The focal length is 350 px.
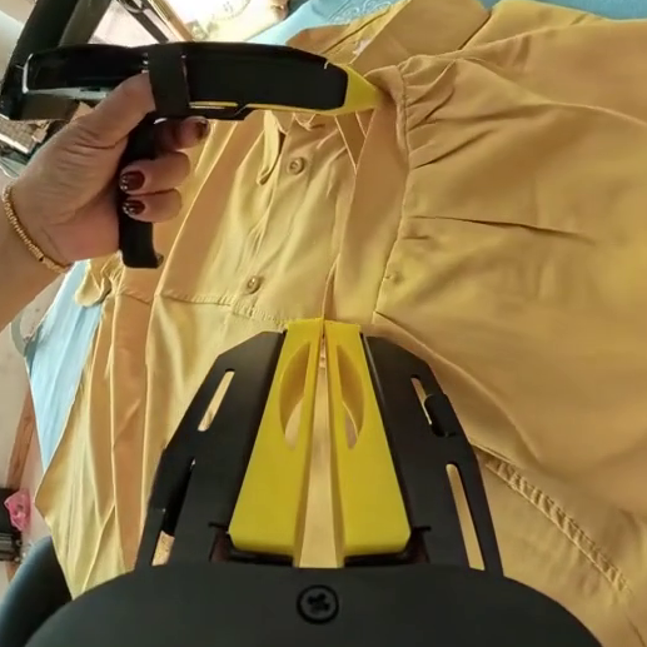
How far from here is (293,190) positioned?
0.246 meters

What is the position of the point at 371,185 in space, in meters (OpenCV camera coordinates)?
(0.026, -0.075, 0.181)

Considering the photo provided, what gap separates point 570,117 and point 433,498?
0.176m

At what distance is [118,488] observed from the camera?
25.7 centimetres

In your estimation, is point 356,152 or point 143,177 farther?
point 356,152

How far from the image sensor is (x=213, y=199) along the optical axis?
31.2 centimetres

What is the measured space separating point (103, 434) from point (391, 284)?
0.321 m

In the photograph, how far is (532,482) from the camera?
0.352ft

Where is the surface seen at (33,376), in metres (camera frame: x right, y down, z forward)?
(-0.639, 0.111, 0.607)

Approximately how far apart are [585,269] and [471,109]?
4.12 inches

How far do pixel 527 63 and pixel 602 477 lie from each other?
0.675 ft

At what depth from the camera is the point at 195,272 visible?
29.0 centimetres

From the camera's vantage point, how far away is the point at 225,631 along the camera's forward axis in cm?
3.8

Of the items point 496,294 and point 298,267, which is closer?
point 496,294

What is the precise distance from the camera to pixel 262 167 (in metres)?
0.286

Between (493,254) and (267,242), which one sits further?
(267,242)

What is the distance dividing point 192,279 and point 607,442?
300 millimetres

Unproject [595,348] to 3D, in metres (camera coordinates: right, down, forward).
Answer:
(0.098, 0.008, 0.104)

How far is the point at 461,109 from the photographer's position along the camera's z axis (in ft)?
0.525

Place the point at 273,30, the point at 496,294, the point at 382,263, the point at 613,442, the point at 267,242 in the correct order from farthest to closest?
the point at 273,30 → the point at 267,242 → the point at 382,263 → the point at 496,294 → the point at 613,442

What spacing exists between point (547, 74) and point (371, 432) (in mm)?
201

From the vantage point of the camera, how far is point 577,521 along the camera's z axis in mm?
95

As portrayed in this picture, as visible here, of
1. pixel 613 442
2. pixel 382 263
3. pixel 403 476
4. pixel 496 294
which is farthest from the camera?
pixel 382 263
